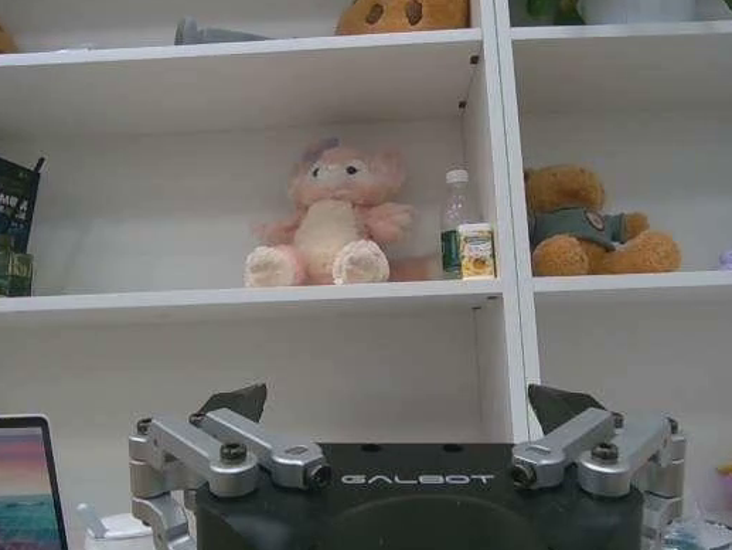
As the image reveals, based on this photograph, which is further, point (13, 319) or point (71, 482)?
point (71, 482)

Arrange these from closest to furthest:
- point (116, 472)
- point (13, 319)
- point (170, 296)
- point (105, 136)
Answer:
point (170, 296) < point (13, 319) < point (116, 472) < point (105, 136)

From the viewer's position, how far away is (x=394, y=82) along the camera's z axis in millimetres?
849

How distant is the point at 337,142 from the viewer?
905mm

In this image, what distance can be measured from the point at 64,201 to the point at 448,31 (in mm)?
719

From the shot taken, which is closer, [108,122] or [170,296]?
[170,296]

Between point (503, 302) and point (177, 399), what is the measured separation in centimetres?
56.3

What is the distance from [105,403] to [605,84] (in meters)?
0.97

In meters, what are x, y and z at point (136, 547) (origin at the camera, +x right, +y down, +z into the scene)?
(-0.217, 0.259, 0.527)

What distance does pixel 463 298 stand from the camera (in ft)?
2.43

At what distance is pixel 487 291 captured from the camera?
691 mm

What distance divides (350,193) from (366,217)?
0.04 meters

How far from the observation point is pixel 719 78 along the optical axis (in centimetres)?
85.7

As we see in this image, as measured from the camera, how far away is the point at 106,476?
909 mm

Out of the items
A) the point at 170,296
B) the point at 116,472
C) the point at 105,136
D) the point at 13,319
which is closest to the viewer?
the point at 170,296

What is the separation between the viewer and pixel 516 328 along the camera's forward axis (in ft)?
2.24

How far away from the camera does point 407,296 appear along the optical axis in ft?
2.30

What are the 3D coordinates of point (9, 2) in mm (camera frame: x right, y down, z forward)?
(-681, -521, 1049)

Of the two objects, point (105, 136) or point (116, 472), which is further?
point (105, 136)

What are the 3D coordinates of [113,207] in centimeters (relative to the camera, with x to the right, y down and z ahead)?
(-44.5, -11.9, 97.8)

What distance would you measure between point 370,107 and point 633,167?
47.0 centimetres

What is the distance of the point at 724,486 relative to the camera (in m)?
0.87

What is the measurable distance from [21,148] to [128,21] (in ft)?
1.00
